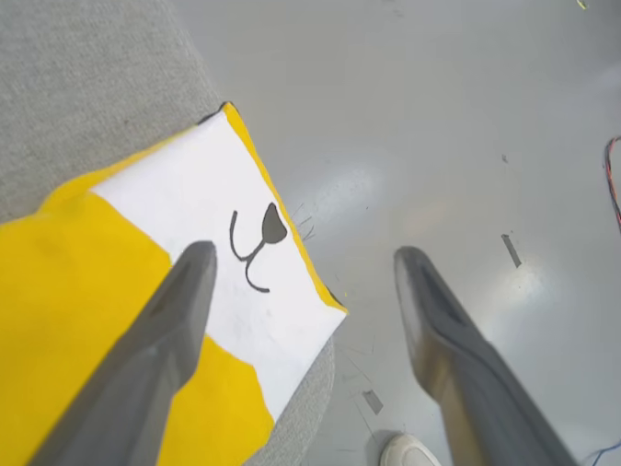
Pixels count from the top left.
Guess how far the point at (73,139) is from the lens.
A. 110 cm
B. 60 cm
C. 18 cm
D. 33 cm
C
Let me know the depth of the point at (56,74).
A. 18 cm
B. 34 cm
A
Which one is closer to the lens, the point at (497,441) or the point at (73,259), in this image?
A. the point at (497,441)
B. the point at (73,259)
A
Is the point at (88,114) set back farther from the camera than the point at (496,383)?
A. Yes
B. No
A
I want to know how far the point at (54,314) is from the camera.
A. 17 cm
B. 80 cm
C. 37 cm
A
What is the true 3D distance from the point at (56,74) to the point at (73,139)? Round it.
3 cm
